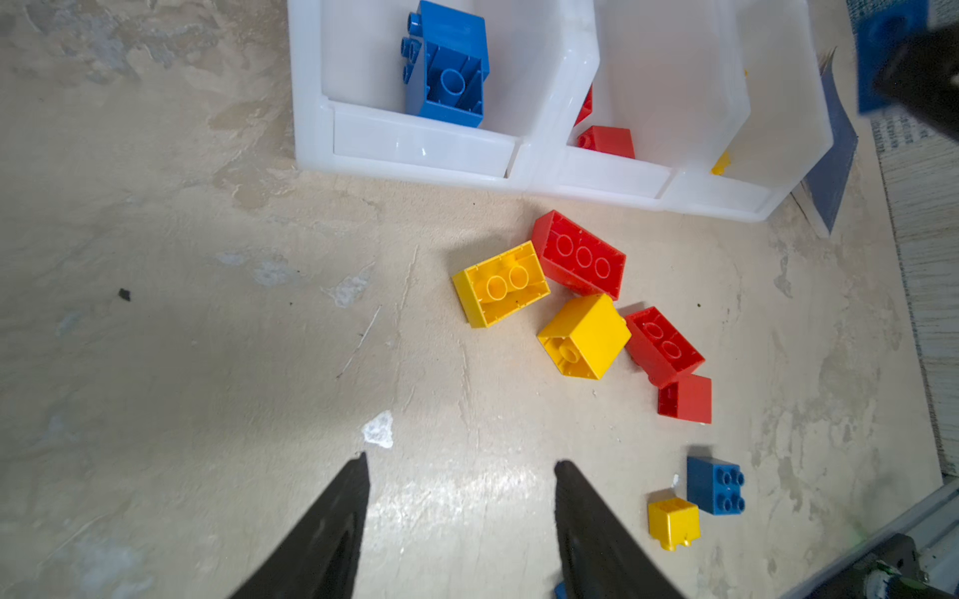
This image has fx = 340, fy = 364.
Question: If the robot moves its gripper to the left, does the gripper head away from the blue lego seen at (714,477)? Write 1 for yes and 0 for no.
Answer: 1

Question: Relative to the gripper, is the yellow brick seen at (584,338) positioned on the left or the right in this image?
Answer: Right

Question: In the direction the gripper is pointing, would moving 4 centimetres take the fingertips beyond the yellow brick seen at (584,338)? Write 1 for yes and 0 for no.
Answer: 0

